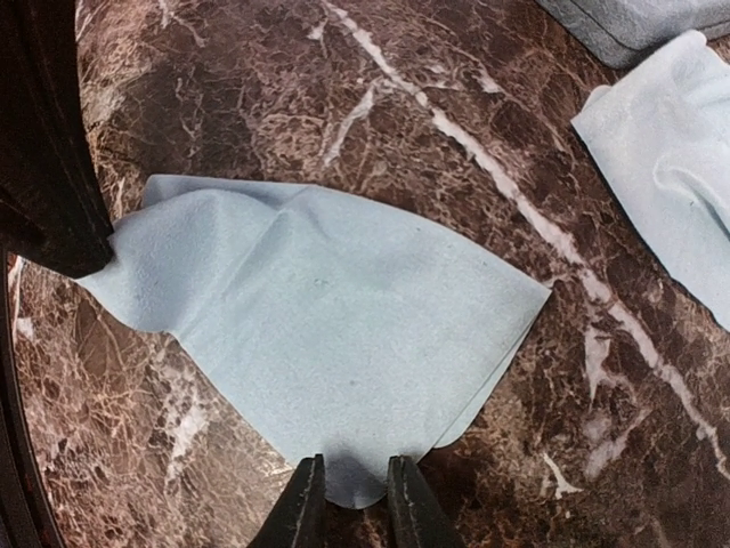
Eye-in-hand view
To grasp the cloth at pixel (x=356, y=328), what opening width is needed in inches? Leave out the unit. 2.8
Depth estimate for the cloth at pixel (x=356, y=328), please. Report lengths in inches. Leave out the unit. 4.1
